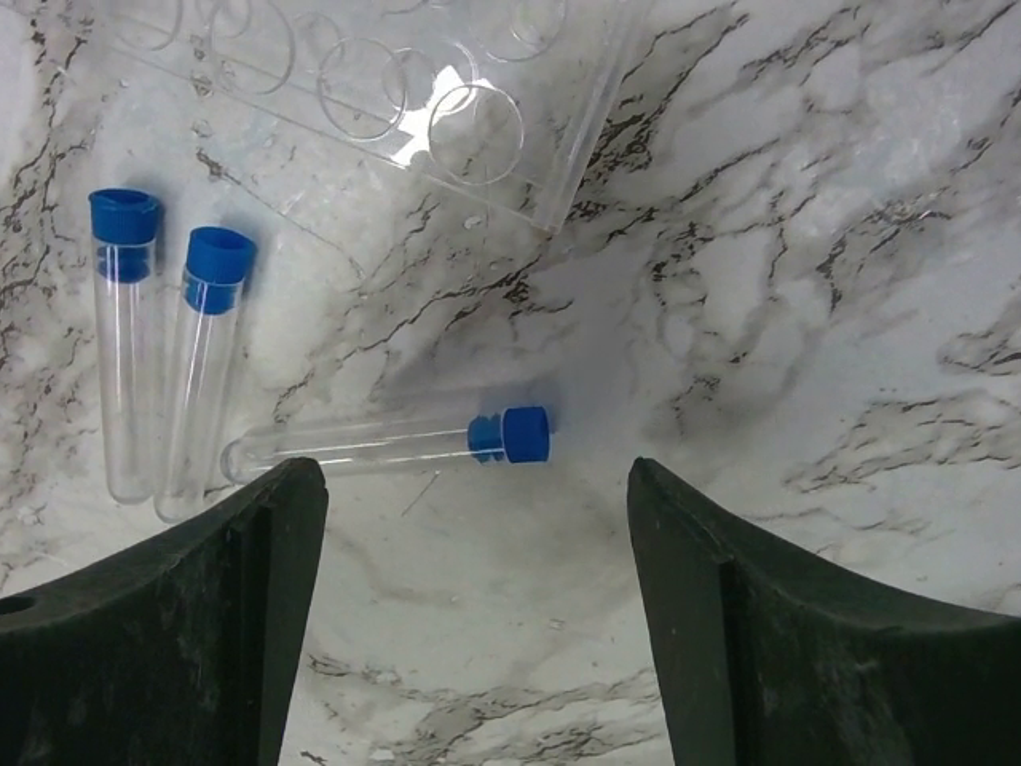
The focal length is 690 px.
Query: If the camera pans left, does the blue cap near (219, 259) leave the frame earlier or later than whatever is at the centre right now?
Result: Later.
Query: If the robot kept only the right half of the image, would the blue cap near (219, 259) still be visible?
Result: No.
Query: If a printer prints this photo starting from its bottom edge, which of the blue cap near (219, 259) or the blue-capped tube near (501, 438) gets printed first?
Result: The blue-capped tube.
